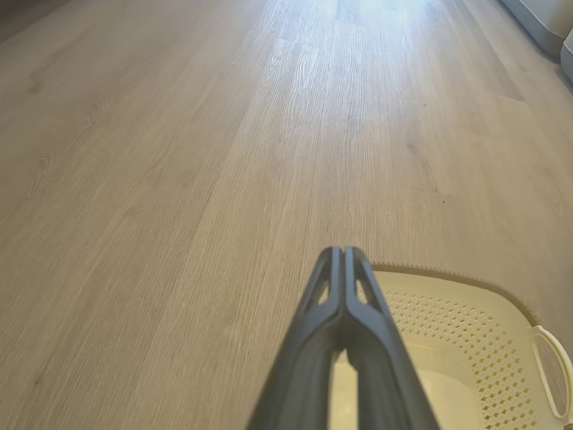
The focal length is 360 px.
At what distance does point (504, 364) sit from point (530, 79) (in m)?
1.381

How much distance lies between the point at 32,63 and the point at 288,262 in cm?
81.1

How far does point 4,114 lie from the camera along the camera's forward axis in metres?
0.815

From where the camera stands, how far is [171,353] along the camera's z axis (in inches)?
20.46

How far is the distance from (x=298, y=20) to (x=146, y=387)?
131.4 cm

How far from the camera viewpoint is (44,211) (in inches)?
26.10

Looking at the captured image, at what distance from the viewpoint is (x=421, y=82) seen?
117.1cm

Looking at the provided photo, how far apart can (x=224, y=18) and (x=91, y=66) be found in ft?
1.669

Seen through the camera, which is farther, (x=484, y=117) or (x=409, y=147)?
(x=484, y=117)

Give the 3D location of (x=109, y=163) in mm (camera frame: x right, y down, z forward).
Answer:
(-334, -100, 752)

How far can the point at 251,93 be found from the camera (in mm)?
973

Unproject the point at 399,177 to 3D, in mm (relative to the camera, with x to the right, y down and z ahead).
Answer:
(263, -91, 818)

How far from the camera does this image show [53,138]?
0.782 meters

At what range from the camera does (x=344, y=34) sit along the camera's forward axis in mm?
1336

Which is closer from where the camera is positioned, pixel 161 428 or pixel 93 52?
pixel 161 428

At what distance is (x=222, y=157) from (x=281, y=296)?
35.1 centimetres

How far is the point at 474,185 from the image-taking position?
0.828 m

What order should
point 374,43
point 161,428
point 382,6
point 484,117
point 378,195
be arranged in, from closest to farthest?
point 161,428
point 378,195
point 484,117
point 374,43
point 382,6

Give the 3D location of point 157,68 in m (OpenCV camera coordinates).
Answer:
(-0.333, -0.384, 0.999)

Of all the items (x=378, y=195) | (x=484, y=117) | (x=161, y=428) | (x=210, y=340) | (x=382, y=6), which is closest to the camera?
(x=161, y=428)

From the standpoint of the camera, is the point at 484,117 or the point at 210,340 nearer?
the point at 210,340

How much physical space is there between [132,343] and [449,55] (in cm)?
146.9

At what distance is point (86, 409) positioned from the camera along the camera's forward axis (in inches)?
18.57
